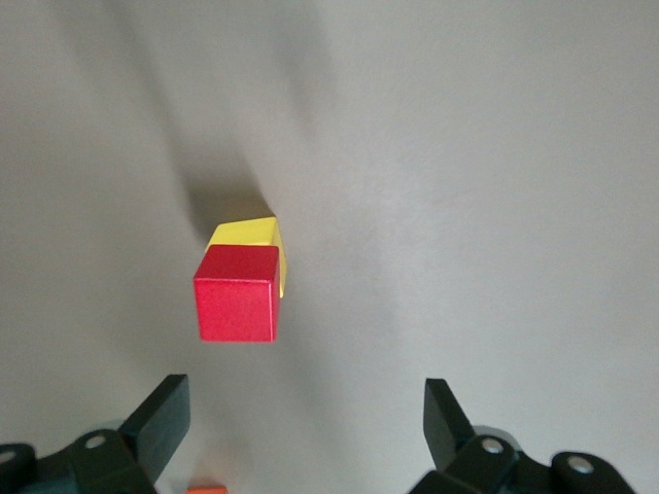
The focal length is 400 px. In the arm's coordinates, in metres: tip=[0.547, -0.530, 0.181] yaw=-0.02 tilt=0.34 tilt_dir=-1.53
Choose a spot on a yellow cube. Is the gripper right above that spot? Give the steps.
Yellow cube: pixel (252, 232)
Spot straight below the gripper: (314, 229)
Gap right in the picture ~ -0.045 m
Gap up in the picture ~ 0.013 m
Picture right, in the arm's axes = (cos(yaw), sin(yaw)) = (cos(-0.02), sin(-0.02)) = (1.000, -0.020)
Picture up, in the arm's axes = (-sin(yaw), cos(yaw)) = (0.020, 1.000)
Move = gap right * picture right + gap up * picture up = -0.045 * (1.000, -0.020) + 0.013 * (0.020, 1.000) = (-0.045, 0.014) m
New position = tip + move = (0.547, -0.530) + (-0.045, 0.014) = (0.502, -0.516) m
Distance to move = sqrt((-0.045)**2 + 0.014**2) = 0.047 m
Lined up (within 0.02 m)? 0.047 >= 0.02, so no
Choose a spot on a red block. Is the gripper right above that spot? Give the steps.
Red block: pixel (237, 278)
Spot straight below the gripper: (314, 229)
Gap right in the picture ~ -0.046 m
Gap up in the picture ~ 0.008 m, after correcting for the viewing angle (in raw pixels, the point is below the landing spot)
Picture right, in the arm's axes = (cos(yaw), sin(yaw)) = (cos(-0.02), sin(-0.02)) = (1.000, -0.020)
Picture up, in the arm's axes = (-sin(yaw), cos(yaw)) = (0.020, 1.000)
Move = gap right * picture right + gap up * picture up = -0.046 * (1.000, -0.020) + 0.008 * (0.020, 1.000) = (-0.046, 0.009) m
New position = tip + move = (0.547, -0.530) + (-0.046, 0.009) = (0.501, -0.521) m
Distance to move = sqrt((-0.046)**2 + 0.009**2) = 0.047 m
Lined up (within 0.02 m)? 0.047 >= 0.02, so no
